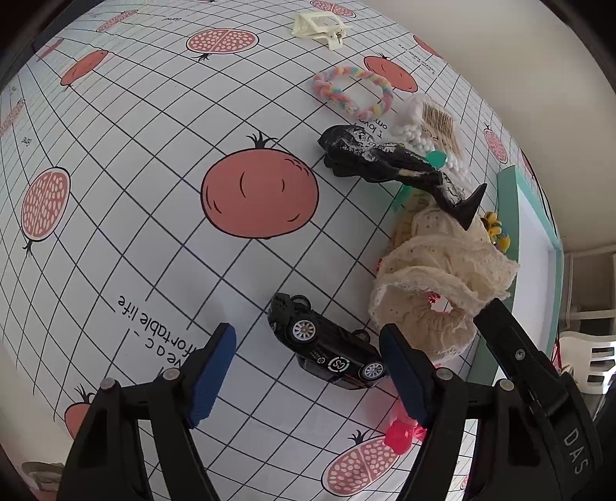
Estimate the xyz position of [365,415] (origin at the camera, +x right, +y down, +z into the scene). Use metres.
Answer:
(0.040, 0.113, 0.131)

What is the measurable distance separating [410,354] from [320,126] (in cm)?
15.6

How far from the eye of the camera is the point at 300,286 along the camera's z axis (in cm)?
13.4

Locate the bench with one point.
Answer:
(319, 28)

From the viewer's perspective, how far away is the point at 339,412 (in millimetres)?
127

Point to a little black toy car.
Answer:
(327, 353)

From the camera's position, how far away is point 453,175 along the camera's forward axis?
163 mm

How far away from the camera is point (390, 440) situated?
0.122 metres

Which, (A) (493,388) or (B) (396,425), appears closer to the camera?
(A) (493,388)

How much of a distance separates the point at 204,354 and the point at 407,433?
14.3 centimetres

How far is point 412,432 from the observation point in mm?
114

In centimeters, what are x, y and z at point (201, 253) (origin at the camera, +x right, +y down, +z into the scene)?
(-5.9, 0.1, 12.2)

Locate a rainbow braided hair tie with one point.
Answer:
(352, 94)

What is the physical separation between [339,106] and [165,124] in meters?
0.126

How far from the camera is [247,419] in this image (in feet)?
0.364

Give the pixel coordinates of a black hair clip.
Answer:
(392, 165)

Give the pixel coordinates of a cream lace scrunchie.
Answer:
[442, 278]

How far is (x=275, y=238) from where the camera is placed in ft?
0.442

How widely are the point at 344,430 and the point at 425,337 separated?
0.274ft

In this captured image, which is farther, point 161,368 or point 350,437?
point 350,437

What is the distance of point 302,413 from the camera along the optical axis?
0.396 feet
